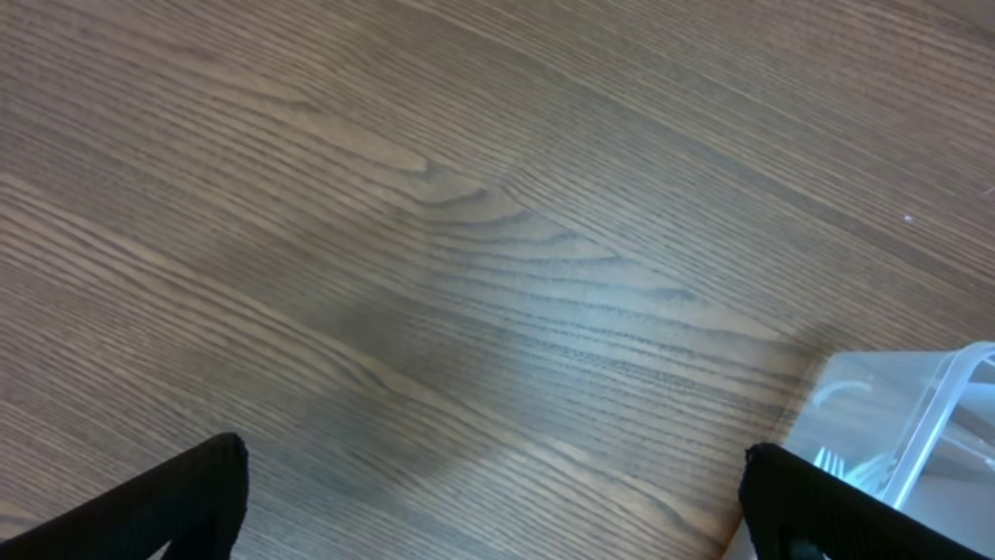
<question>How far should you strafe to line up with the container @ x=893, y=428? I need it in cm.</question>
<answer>right by 18.9 cm</answer>
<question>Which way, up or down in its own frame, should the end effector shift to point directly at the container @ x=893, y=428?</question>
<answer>down</answer>
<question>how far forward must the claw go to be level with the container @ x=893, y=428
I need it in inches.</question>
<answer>4.5 in</answer>
